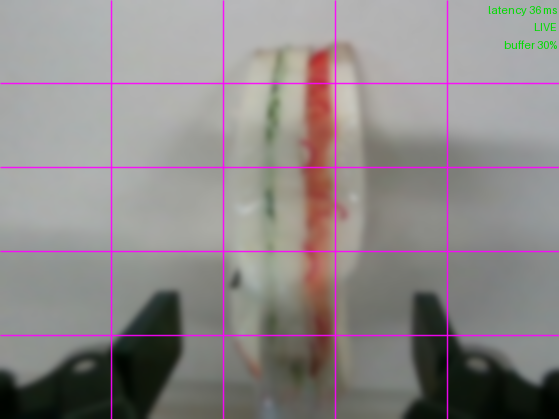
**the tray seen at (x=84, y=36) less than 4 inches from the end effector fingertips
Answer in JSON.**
{"estimate": false}

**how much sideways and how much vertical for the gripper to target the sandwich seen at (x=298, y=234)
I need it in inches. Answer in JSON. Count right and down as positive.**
{"right_in": 0.0, "down_in": -0.8}

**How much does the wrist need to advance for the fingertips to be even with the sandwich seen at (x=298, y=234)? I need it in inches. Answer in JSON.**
{"estimate_in": 0.5}

